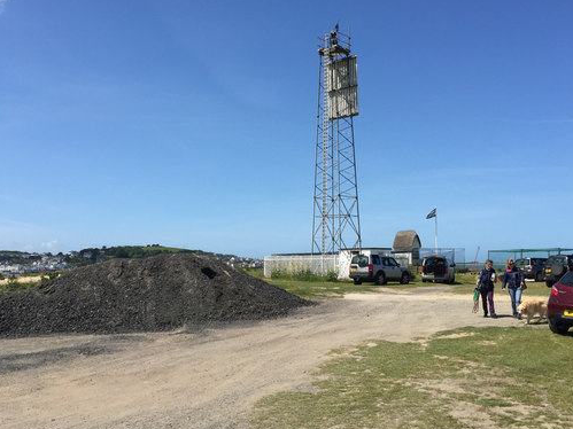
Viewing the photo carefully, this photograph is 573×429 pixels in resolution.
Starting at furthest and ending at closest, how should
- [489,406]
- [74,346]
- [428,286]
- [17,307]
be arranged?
[428,286]
[17,307]
[74,346]
[489,406]

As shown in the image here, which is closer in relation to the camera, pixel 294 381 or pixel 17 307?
pixel 294 381

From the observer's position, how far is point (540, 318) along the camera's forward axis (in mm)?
12807

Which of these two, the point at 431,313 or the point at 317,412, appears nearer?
the point at 317,412

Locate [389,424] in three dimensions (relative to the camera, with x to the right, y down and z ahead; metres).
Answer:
(1.16, 2.36, 5.33)

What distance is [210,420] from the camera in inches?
233

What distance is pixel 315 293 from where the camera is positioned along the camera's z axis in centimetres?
2379

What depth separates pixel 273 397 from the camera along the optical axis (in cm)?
676

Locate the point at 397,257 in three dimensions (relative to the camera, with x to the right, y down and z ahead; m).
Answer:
(10.26, 3.99, 44.02)

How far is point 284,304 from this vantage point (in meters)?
17.8

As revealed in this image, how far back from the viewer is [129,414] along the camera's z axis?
6.39 metres

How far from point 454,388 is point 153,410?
164 inches

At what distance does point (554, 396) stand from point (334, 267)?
28583 mm

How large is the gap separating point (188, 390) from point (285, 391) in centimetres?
155

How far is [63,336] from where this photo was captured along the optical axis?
1301cm

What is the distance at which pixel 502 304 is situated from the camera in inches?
703

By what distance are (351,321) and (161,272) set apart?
7.14 m

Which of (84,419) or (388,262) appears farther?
(388,262)

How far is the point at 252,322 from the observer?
14.9m

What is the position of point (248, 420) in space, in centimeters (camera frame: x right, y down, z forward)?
(-45, 247, 580)

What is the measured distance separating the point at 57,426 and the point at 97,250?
4568 centimetres

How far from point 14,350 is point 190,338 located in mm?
3895

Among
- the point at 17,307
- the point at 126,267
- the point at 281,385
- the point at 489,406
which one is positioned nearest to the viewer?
the point at 489,406
